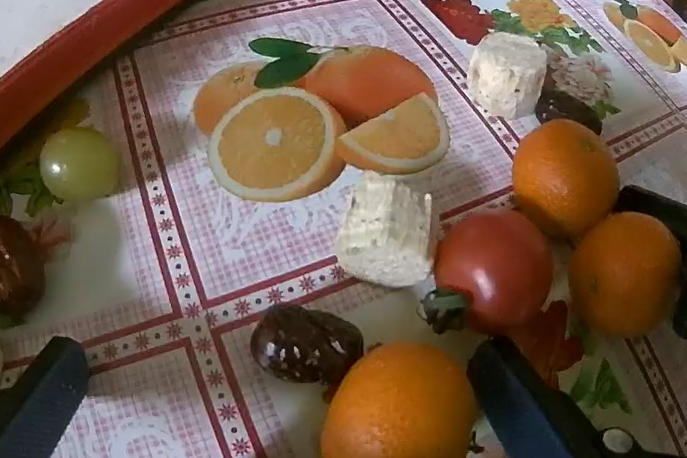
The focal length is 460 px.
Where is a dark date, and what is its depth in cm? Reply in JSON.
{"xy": [304, 342], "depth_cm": 9.9}
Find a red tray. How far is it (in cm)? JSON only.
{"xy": [106, 20], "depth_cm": 14.2}
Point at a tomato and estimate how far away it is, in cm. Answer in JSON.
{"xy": [493, 271], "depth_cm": 9.8}
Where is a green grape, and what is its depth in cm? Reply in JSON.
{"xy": [80, 164], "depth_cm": 12.4}
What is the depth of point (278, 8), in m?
0.189
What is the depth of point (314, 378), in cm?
9.9
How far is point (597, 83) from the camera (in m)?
0.170
